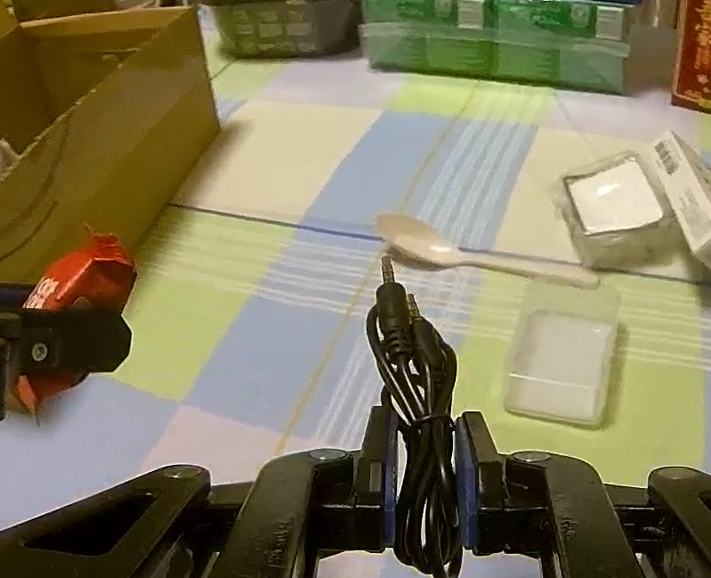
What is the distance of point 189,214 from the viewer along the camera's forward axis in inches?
20.68

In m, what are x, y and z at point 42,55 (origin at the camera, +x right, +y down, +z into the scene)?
(-0.321, -0.229, 0.590)

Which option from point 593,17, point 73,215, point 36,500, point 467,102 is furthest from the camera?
point 467,102

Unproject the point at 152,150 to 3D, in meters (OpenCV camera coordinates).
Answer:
(-0.161, -0.107, 0.500)

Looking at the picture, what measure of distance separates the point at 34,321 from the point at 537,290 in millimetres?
329

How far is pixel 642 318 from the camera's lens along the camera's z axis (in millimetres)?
392

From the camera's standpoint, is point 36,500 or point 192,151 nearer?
point 36,500

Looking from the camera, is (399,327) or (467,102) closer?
(399,327)

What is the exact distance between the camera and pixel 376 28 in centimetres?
63.3

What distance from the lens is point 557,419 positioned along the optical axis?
34.7 cm

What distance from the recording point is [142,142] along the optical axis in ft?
1.59

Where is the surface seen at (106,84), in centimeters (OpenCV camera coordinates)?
(-17.6, -14.0, 42.6)

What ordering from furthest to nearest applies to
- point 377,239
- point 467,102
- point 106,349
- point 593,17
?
point 467,102 → point 593,17 → point 377,239 → point 106,349

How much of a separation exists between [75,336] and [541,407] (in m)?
0.26

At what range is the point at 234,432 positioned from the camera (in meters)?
0.37

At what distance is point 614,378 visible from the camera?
0.36m

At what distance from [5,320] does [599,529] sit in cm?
14.3

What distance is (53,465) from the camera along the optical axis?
355mm

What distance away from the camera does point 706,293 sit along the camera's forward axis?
1.306 ft

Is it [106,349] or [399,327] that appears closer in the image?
[399,327]

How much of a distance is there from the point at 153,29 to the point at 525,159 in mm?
344

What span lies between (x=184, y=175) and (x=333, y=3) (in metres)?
0.25

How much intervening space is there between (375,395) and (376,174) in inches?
8.78
